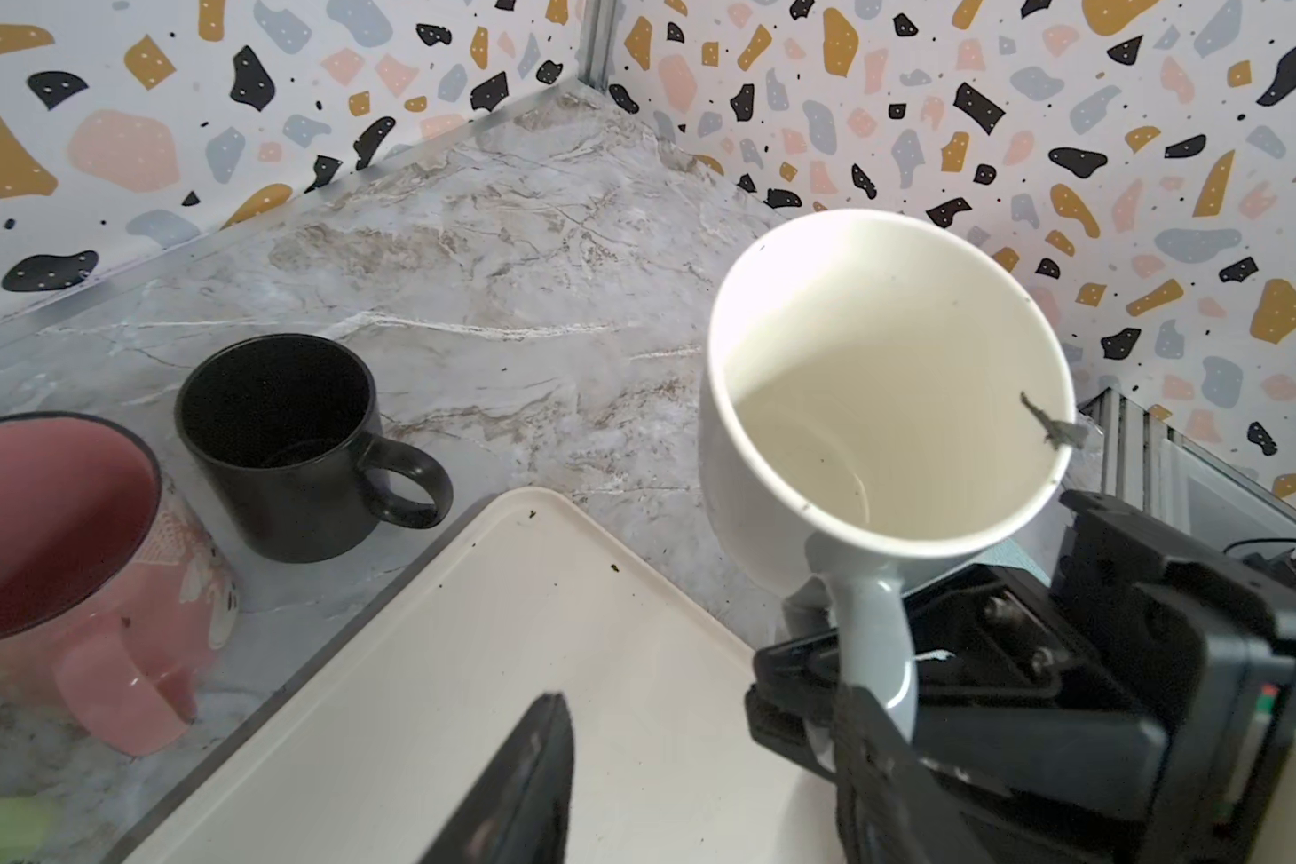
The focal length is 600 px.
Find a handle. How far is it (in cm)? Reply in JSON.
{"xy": [110, 694], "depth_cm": 20.5}
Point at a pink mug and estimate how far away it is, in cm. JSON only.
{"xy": [45, 568], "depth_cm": 26.5}
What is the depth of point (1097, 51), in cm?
55.1
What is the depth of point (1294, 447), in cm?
64.5
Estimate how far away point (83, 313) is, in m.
0.388
